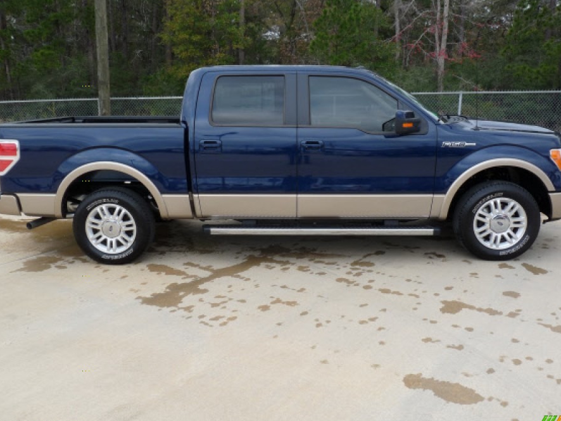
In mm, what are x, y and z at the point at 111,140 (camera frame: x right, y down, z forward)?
(-1711, -704, 5092)

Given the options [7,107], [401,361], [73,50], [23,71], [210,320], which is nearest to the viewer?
[401,361]

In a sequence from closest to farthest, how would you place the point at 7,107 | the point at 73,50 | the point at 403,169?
the point at 403,169 → the point at 7,107 → the point at 73,50

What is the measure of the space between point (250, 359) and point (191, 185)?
2.23 metres

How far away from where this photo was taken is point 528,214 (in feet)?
16.8

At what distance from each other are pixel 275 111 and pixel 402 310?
2329 millimetres

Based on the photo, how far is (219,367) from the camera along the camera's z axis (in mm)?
3338

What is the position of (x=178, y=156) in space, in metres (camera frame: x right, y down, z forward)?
(-1.02, -0.54, 5.04)

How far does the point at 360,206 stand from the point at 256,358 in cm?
222

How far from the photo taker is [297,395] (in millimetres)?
3029

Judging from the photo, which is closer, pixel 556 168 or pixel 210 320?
pixel 210 320

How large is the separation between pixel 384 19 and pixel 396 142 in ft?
76.1

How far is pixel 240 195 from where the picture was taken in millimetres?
5138

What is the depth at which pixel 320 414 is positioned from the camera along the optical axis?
112 inches

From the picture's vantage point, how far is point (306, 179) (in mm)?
5086

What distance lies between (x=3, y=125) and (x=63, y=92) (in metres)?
26.6

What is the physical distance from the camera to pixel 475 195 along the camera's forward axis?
5.14 metres

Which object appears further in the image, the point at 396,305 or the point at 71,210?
the point at 71,210

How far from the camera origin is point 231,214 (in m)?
5.25

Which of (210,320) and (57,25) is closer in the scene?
(210,320)

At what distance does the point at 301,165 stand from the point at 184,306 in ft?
5.90

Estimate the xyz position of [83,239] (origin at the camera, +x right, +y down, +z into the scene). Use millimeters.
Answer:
(-2048, 302, 5254)

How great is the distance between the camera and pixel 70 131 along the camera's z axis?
509 cm
